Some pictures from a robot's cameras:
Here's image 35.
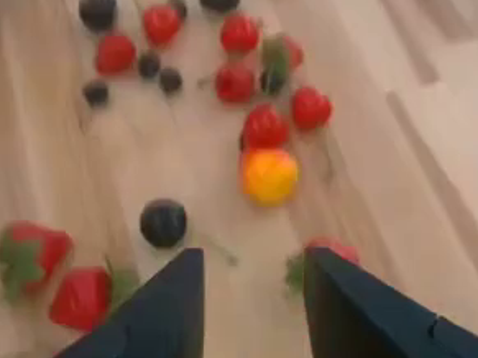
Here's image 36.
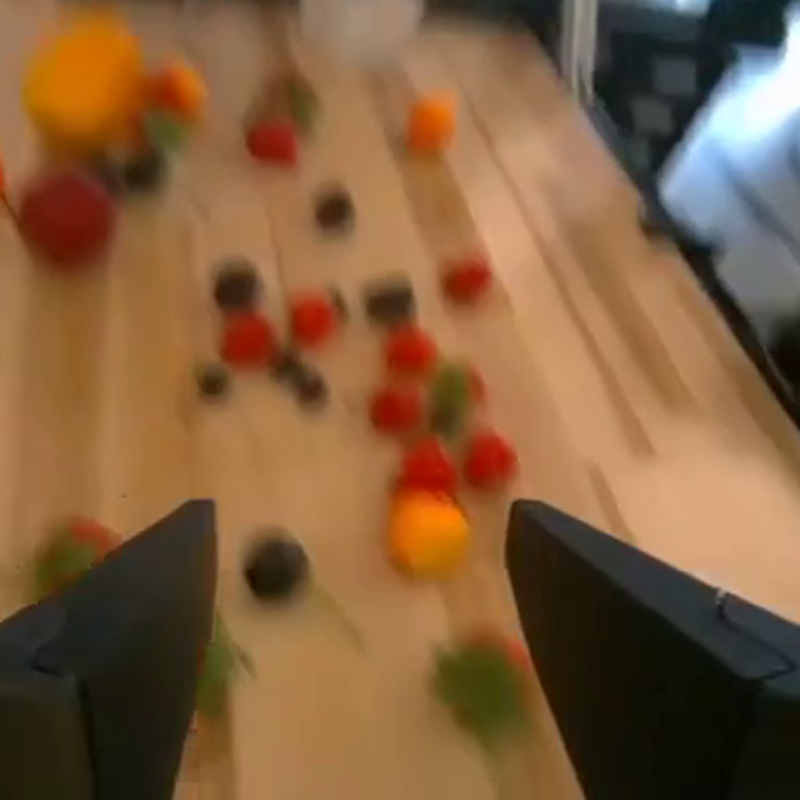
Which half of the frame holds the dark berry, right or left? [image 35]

left

